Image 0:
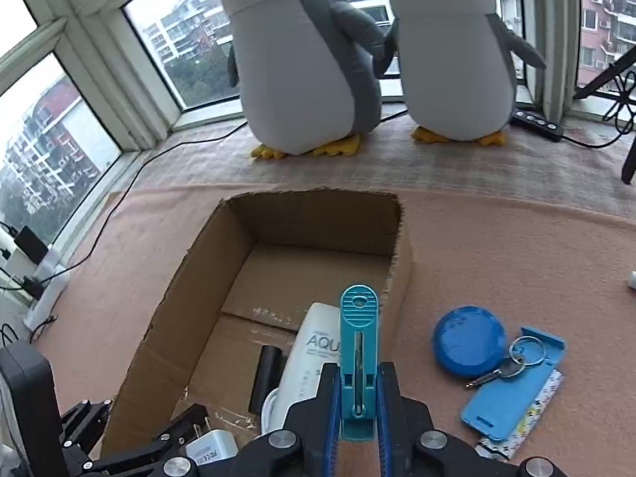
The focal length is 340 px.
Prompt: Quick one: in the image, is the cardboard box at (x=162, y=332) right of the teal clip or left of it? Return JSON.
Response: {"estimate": "left"}

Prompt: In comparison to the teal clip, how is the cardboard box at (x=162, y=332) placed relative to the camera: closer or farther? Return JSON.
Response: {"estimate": "farther"}

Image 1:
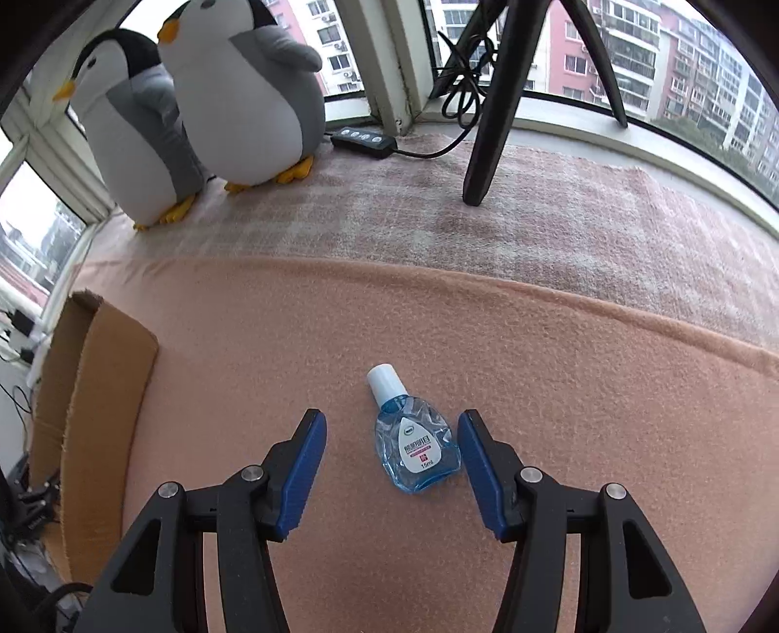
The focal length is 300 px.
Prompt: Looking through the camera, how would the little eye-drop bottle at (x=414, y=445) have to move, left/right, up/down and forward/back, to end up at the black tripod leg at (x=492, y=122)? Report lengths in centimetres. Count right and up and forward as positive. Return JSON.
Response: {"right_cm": 4.8, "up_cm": 16.2, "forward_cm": 2.1}

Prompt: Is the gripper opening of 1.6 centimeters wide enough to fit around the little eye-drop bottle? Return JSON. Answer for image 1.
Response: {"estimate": false}

